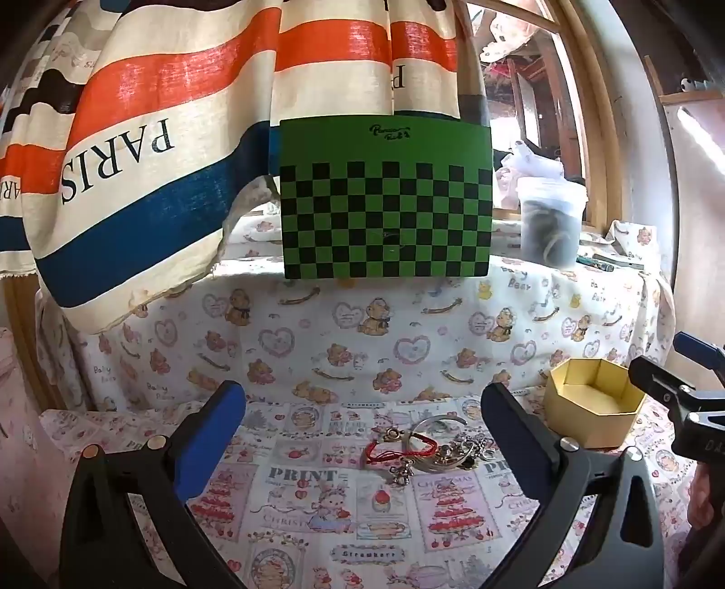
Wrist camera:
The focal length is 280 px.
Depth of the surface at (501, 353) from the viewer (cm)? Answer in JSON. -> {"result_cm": 26.9}
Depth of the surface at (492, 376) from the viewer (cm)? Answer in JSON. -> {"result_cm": 28.0}
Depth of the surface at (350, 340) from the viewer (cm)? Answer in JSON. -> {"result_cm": 26.0}
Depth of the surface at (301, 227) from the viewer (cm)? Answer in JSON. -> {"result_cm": 20.7}
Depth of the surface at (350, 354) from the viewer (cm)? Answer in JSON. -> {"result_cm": 26.5}
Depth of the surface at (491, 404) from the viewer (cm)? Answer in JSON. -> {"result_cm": 9.5}
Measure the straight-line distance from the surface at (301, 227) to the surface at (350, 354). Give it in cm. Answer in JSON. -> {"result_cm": 12.8}
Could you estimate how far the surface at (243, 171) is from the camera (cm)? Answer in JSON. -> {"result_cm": 20.9}
